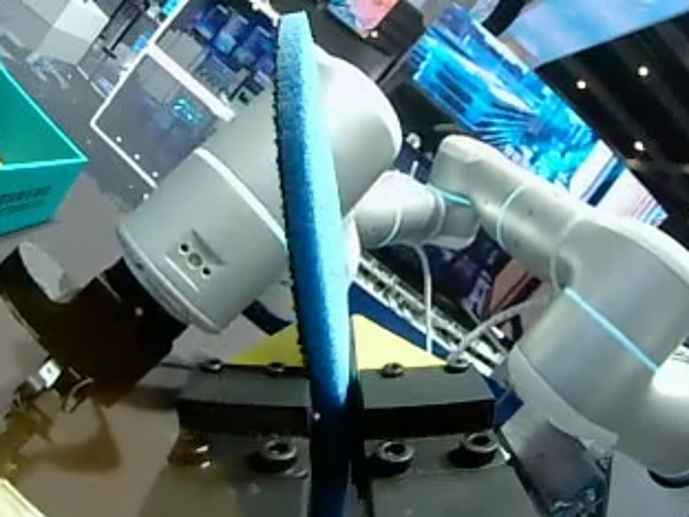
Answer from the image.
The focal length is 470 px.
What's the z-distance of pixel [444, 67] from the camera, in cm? 214.0 cm
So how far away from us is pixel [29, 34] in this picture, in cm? 343.5 cm
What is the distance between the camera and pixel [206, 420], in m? 0.083 m
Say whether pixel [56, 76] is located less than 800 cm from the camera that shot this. yes
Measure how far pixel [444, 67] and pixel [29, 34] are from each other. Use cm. 400.9 cm
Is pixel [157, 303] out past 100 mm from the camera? yes
